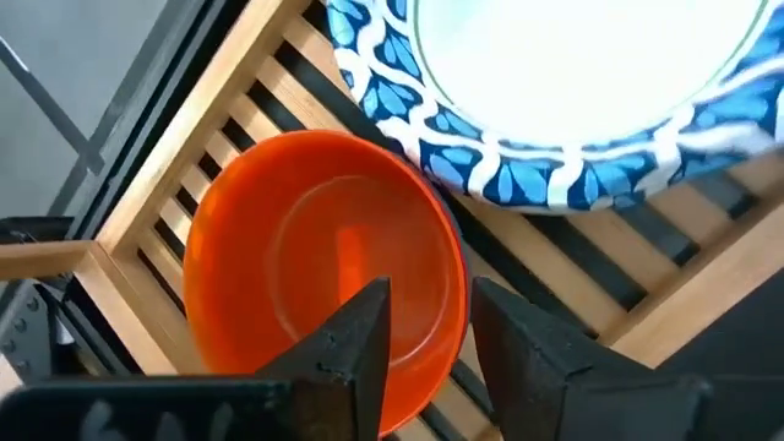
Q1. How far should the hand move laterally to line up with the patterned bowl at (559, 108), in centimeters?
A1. 6.0 centimeters right

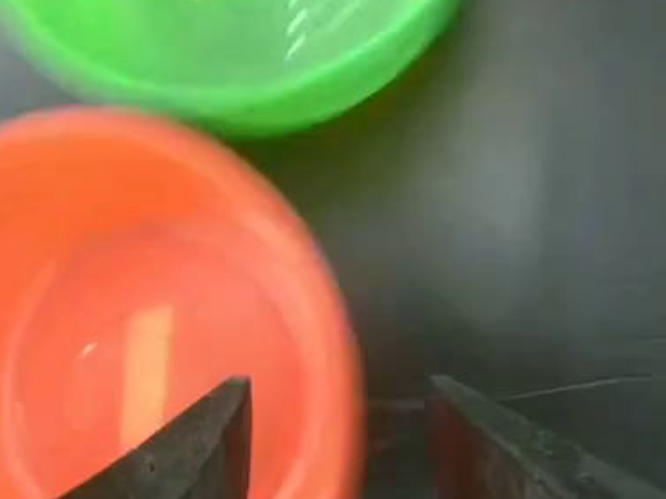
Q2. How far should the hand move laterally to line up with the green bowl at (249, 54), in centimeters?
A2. 2.1 centimeters left

